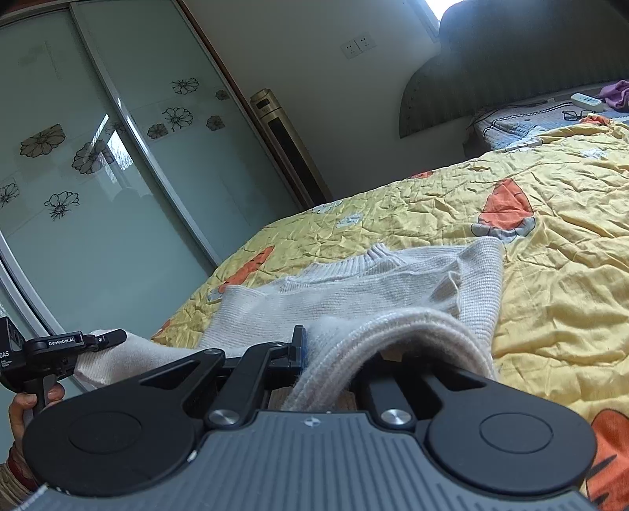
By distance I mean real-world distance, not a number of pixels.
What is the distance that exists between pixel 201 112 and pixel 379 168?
1000mm

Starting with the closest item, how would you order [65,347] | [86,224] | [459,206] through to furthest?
[65,347], [459,206], [86,224]

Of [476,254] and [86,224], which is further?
[86,224]

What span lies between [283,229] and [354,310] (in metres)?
0.581

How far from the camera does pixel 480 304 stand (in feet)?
0.766

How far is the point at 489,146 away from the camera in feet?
2.710

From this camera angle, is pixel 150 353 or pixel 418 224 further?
pixel 418 224

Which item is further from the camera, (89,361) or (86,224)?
(86,224)

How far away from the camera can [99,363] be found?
0.907 ft

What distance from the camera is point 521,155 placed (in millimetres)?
500

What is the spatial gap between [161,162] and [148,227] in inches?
11.53

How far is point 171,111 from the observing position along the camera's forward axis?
1.147 meters

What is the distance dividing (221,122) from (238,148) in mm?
182

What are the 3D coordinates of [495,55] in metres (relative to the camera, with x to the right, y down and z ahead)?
(0.872, -0.975, 0.896)

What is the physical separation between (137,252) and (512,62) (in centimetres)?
184.4

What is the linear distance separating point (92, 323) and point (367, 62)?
64.99 inches

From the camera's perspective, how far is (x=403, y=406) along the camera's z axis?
6.1 cm

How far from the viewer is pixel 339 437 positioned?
51mm

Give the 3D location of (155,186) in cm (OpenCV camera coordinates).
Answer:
(-64.5, -32.1, 107.0)

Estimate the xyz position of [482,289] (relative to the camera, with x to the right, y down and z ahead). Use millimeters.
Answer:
(165, 26, 245)

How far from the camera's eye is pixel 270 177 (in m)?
1.663

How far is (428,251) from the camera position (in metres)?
0.383

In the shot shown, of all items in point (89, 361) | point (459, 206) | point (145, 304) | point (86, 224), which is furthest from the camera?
point (145, 304)
